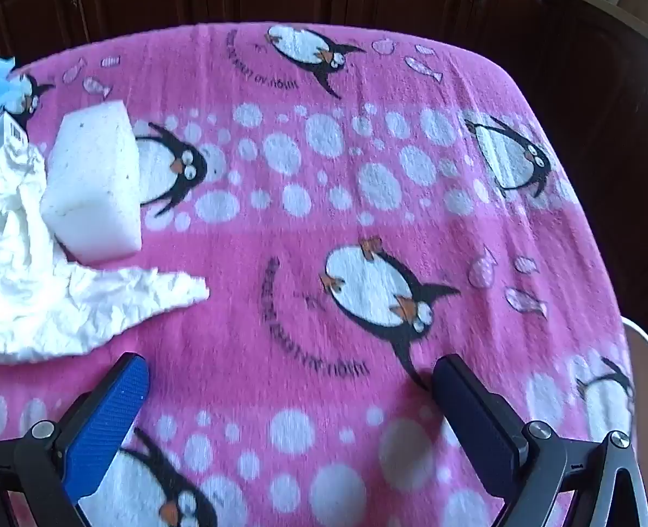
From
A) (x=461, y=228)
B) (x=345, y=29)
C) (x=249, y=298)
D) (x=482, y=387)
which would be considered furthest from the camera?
(x=345, y=29)

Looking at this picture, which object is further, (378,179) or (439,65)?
(439,65)

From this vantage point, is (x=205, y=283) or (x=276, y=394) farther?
(x=205, y=283)

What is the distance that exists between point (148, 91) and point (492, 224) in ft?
0.621

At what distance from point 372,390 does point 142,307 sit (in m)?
0.082

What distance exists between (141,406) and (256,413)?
3.9 cm

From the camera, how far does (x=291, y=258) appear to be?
0.431ft

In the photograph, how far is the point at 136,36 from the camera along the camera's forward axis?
5.94 inches

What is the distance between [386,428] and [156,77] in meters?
0.199

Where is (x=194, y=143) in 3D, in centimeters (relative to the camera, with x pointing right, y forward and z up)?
(-6.2, 14.8, 5.9)

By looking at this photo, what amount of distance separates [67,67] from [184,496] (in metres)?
0.243

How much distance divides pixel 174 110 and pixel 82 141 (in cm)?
6.0

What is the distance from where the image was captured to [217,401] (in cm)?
9.8

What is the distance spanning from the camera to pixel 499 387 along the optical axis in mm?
107

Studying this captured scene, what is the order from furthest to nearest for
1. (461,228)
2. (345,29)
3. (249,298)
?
(345,29), (461,228), (249,298)

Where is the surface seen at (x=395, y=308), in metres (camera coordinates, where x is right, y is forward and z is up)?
(0.027, 0.123, -0.017)

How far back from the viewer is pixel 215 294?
12.0cm

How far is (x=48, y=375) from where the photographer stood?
0.296 ft

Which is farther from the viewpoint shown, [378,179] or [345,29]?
[345,29]

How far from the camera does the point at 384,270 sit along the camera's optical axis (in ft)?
0.432

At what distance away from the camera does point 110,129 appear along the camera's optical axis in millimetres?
107

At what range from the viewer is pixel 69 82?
0.463 ft

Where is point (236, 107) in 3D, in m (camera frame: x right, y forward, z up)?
(-0.042, 0.153, 0.079)
